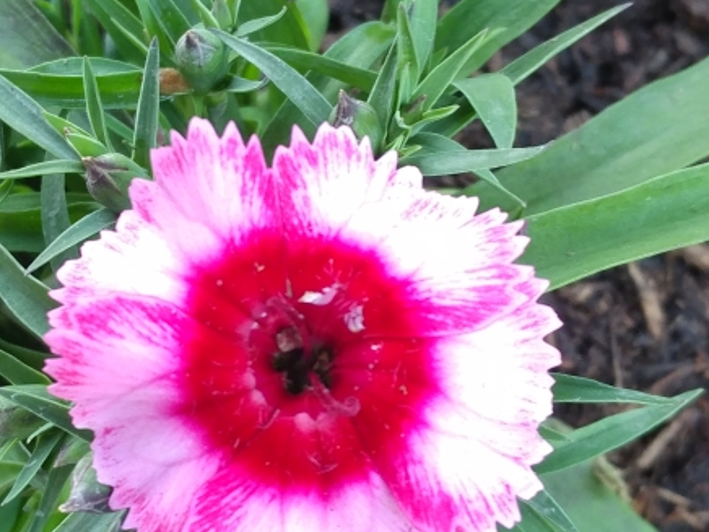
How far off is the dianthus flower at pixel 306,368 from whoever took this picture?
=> 125 millimetres
